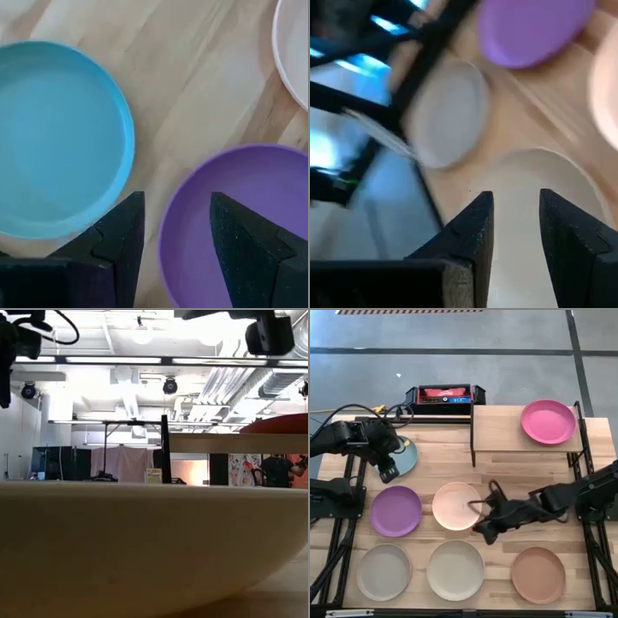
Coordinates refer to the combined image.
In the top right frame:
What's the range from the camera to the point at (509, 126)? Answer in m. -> 0.379 metres
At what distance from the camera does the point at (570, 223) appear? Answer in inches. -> 2.9 inches
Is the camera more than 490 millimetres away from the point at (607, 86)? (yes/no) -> No
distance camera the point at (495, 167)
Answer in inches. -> 15.1 inches
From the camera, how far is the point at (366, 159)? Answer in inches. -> 26.4 inches
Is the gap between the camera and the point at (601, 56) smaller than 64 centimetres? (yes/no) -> Yes
